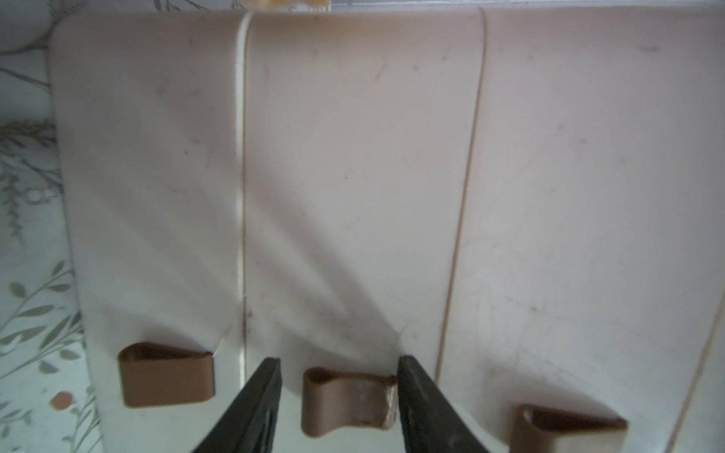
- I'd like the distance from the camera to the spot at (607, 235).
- About 3.1 inches from the camera.
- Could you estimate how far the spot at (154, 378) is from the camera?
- I'd say 3.9 inches.
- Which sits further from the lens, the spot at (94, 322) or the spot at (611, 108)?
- The spot at (94, 322).
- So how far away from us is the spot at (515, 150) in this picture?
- 3.1 inches from the camera.
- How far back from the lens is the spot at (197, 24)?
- 3.3 inches or so.
